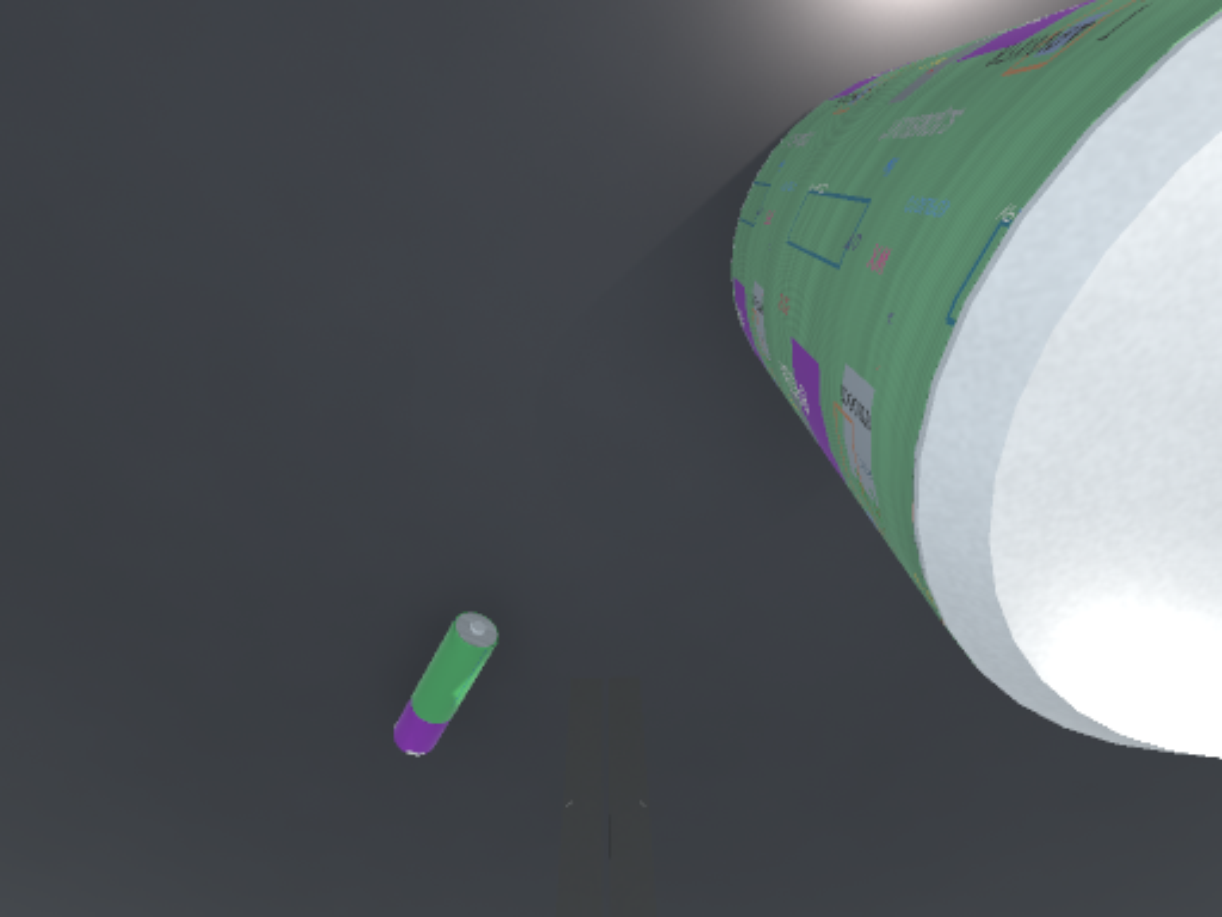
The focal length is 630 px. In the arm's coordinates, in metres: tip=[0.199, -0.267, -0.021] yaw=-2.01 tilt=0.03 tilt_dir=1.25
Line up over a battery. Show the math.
Battery: at (445, 681)
Spot straight below the gripper: (611, 498)
Offset right in the image: about -0.049 m
Offset up in the image: about -0.054 m
Image right, in the arm's axes = (cos(yaw), sin(yaw)) = (cos(-2.01), sin(-2.01)) = (-0.425, -0.905)
Image up, in the arm's axes = (-sin(yaw), cos(yaw)) = (0.905, -0.425)
Move = offset right * image right + offset up * image up = -0.049 * (-0.425, -0.905) + (-0.054) * (0.905, -0.425) = (-0.028, 0.067) m
New position = tip + move = (0.199, -0.267) + (-0.028, 0.067) = (0.171, -0.200) m
Distance to move = sqrt((-0.028)^2 + 0.067^2) = 0.073 m
Lined up before moving (within 0.02 m)? 0.073 >= 0.02, so no
